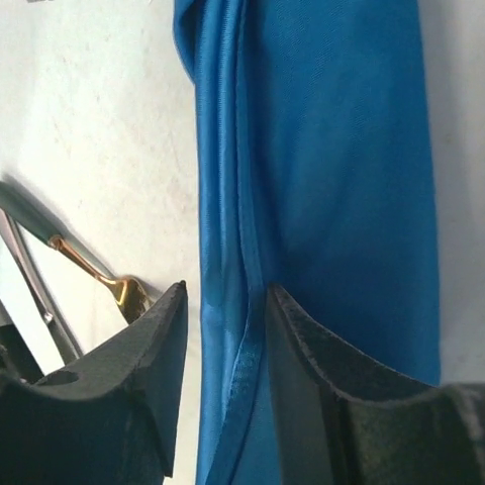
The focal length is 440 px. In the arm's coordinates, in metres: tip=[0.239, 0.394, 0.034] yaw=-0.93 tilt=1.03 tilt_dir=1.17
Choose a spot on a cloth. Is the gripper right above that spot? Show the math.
Cloth: pixel (305, 68)
Where the gripper would land: (235, 289)
Error right in the image: about 0.021 m
Error up in the image: about 0.074 m
Image right, in the arm's axes = (cos(yaw), sin(yaw)) = (cos(-0.93), sin(-0.93)) = (0.598, -0.802)
Image up, in the arm's axes = (-sin(yaw), cos(yaw)) = (0.802, 0.598)
Move = error right * image right + error up * image up = 0.021 * (0.598, -0.802) + 0.074 * (0.802, 0.598) = (0.072, 0.027) m
Target = tip + move = (0.239, 0.394) + (0.072, 0.027) = (0.311, 0.421) m
Distance to move = sqrt(0.072^2 + 0.027^2) = 0.077 m
Lined up (within 0.02 m)? 0.077 >= 0.02, so no
